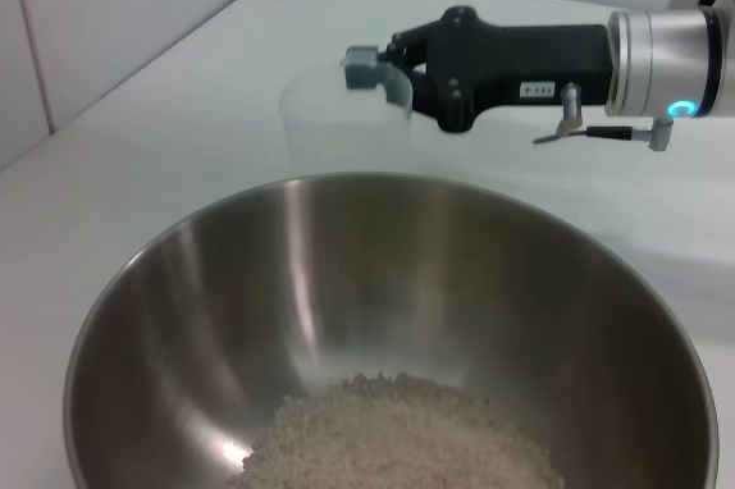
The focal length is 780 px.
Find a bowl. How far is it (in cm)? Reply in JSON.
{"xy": [301, 257], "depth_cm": 37.6}
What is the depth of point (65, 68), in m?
0.55
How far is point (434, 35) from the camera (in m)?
0.42
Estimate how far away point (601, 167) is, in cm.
52.2
